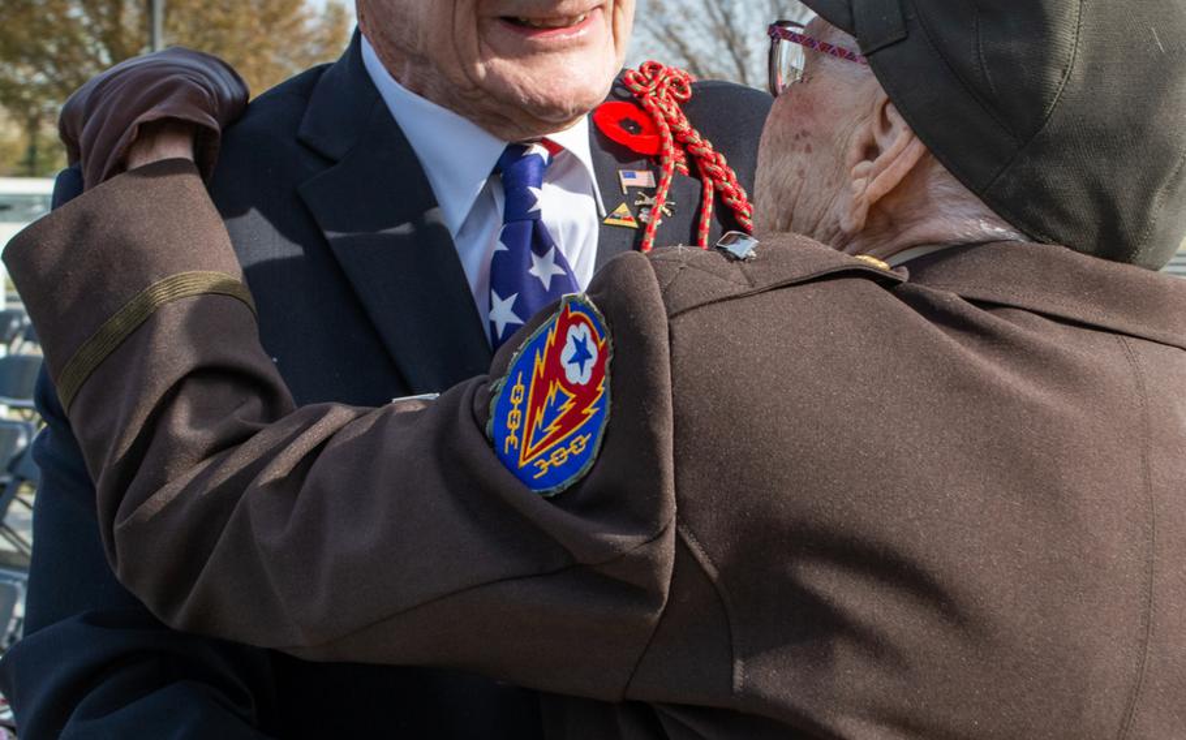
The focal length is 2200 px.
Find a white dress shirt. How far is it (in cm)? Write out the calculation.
Position in the image: (482, 190)
Edge pixels: (362, 60), (594, 258)
Apparent span = √((594 - 362)² + (258 - 60)²) = 305 px
Actual span ≈ 17.3 cm
Distance = focal length × actual span / apparent span = 2200 × 17.3 / 305 = 124.8 cm
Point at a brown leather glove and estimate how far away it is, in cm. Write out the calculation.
Position in the image: (147, 103)
Edge pixels: (60, 136), (241, 80)
Apparent span = √((241 - 60)² + (136 - 80)²) = 189 px
Actual span ≈ 9.9 cm
Distance = focal length × actual span / apparent span = 2200 × 9.9 / 189 = 115.2 cm
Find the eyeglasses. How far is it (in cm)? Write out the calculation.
Position in the image: (796, 54)
Edge pixels: (770, 57), (864, 57)
Apparent span = 864 - 770 = 94 px
Actual span ≈ 4.5 cm
Distance = focal length × actual span / apparent span = 2200 × 4.5 / 94 = 105.3 cm
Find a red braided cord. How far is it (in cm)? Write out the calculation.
Position in the image: (690, 141)
Edge pixels: (648, 61), (707, 248)
Apparent span = √((707 - 648)² + (248 - 61)²) = 196 px
Actual span ≈ 12.0 cm
Distance = focal length × actual span / apparent span = 2200 × 12.0 / 196 = 134.7 cm
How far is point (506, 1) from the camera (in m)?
1.225
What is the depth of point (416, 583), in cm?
93.1
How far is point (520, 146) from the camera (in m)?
1.261
